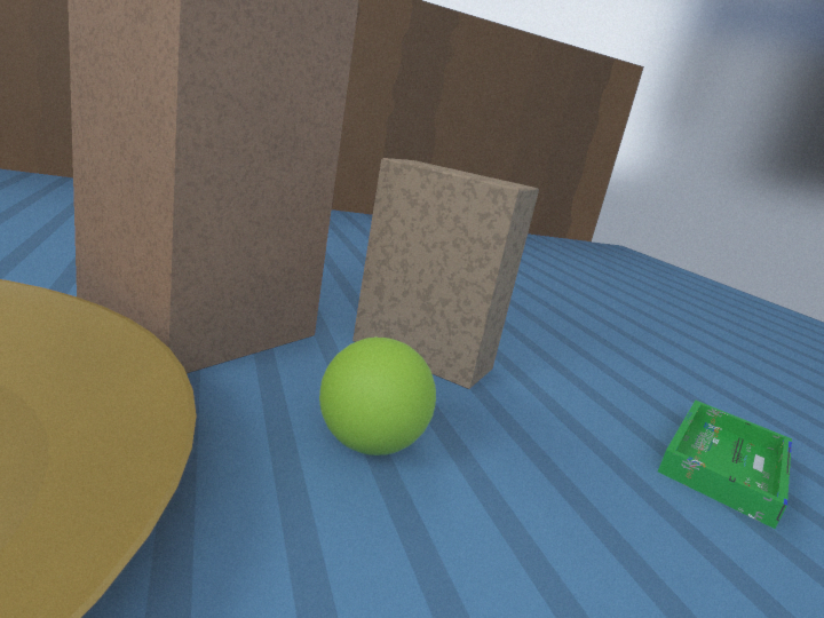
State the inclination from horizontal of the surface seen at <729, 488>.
about 90 deg
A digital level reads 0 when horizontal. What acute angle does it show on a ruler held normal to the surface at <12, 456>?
about 90 deg
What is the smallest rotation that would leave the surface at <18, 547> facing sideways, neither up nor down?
about 66 deg
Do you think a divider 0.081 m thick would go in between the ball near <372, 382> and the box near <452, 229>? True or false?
false
